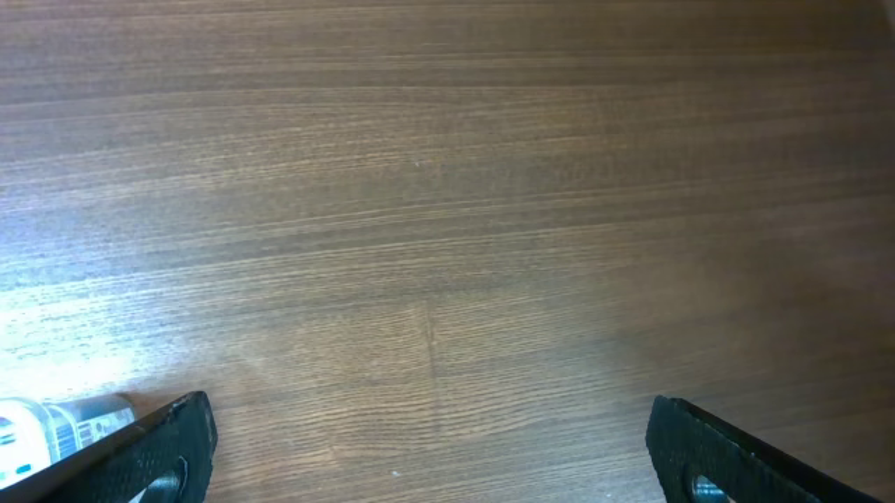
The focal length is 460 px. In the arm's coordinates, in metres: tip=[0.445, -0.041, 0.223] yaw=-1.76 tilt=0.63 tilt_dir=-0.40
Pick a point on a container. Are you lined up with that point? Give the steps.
Container: pixel (48, 431)
Going straight down, the gripper lands at: (395, 360)
Gap right in the image ≈ -0.177 m
Gap up in the image ≈ -0.032 m
Image right, in the arm's axes = (cos(yaw), sin(yaw)) = (cos(-1.76), sin(-1.76)) = (-0.188, -0.982)
Image up, in the arm's axes = (-sin(yaw), cos(yaw)) = (0.982, -0.188)
Move = gap right * image right + gap up * image up = -0.177 * (-0.188, -0.982) + (-0.032) * (0.982, -0.188) = (0.002, 0.180) m
Goal = tip + move = (0.445, -0.041) + (0.002, 0.180) = (0.447, 0.139) m
Distance to move = sqrt(0.002^2 + 0.180^2) = 0.180 m
Lined up (within 0.02 m)? 0.180 >= 0.02, so no
